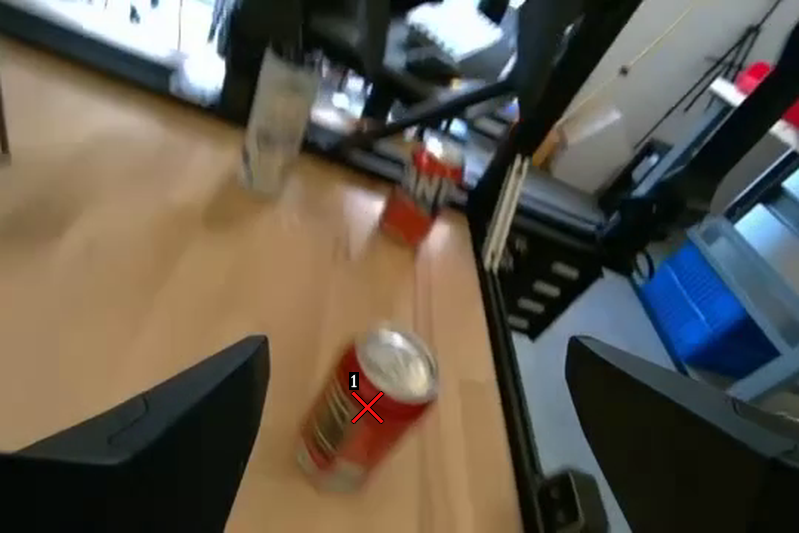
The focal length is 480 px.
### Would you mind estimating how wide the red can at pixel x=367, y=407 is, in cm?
5.8 cm

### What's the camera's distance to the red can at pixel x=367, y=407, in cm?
27.3 cm

